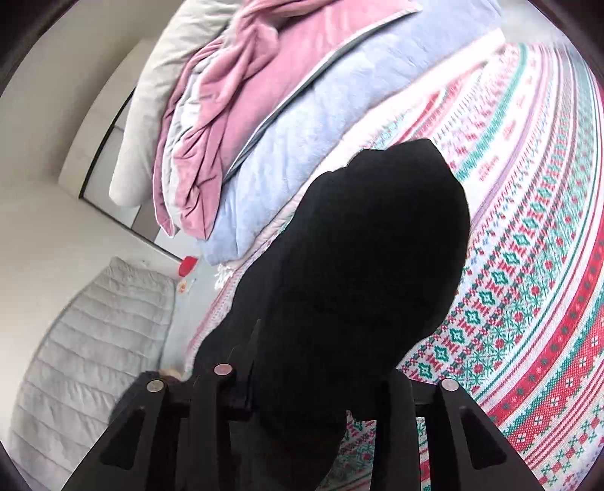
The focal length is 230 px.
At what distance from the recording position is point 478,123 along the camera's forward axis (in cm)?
20.7

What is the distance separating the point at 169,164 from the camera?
16.34 inches

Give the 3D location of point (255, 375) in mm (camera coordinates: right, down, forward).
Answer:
(-18, 42, 78)

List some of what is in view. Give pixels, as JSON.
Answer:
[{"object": "grey quilted mat", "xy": [87, 359]}, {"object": "patterned blanket", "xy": [529, 264]}, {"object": "black garment", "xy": [359, 264]}]

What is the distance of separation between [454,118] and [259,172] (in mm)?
375

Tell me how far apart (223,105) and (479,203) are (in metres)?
0.427

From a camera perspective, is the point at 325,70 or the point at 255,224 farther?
the point at 255,224

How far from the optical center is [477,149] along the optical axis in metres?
0.200

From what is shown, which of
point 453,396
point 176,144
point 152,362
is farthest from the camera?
point 152,362

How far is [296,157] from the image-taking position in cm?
40.6

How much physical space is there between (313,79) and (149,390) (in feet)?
1.510

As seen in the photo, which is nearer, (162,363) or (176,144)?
(176,144)

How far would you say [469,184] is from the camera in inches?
7.76

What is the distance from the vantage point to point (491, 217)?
16.3 centimetres

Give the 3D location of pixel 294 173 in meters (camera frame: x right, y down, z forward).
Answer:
(-0.016, -0.172, 0.426)

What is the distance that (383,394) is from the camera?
0.235 ft

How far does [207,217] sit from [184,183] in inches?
3.86

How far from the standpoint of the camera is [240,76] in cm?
30.5
